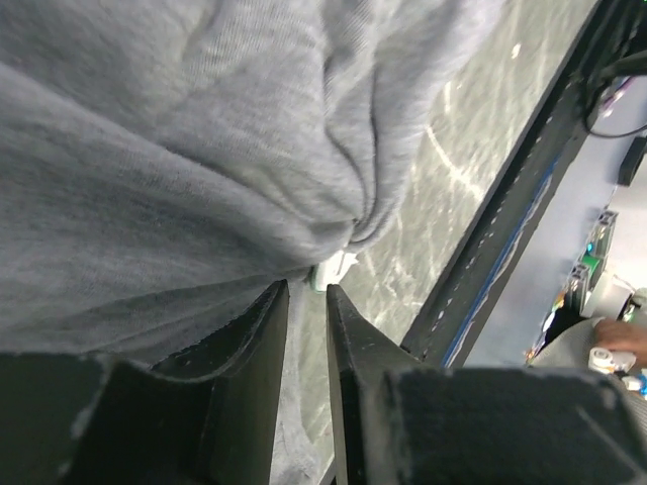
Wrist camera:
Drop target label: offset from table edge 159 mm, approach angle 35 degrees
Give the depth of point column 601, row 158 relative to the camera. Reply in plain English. It's about 21.7 inches away.
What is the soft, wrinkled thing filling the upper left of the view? It is a piece of fabric, bunched up into folds.
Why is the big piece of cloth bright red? The cloth isn't red; it's grey.
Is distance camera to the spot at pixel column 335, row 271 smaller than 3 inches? No
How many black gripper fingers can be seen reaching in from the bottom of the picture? There are two black gripper fingers.
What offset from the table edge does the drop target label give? The label gives an offset of 159 mm from the table edge.
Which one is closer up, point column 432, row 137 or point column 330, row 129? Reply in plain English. That would be point column 330, row 129.
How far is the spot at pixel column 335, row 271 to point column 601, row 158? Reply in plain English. Around 22.1 inches.
